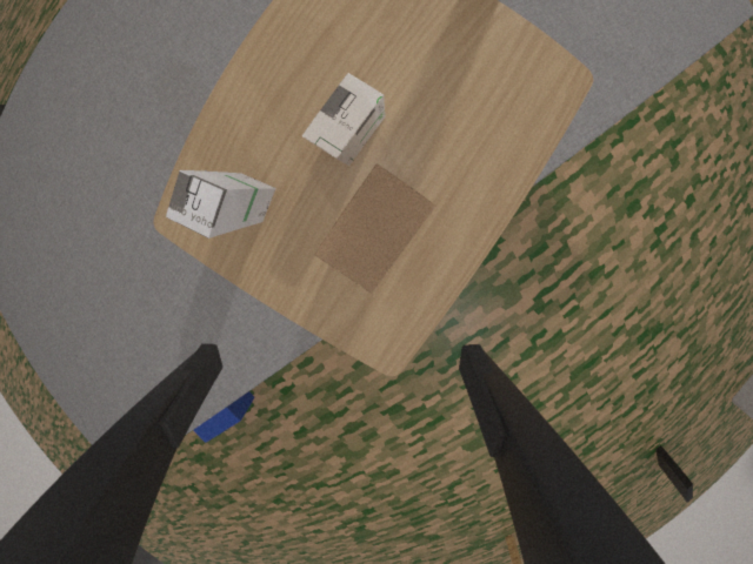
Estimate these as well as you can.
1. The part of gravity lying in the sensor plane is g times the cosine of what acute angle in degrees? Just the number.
74
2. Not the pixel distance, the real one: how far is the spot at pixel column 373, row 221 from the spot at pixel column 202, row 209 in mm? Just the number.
149
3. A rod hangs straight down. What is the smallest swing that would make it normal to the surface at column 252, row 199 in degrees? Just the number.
90
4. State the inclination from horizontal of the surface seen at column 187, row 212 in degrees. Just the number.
0
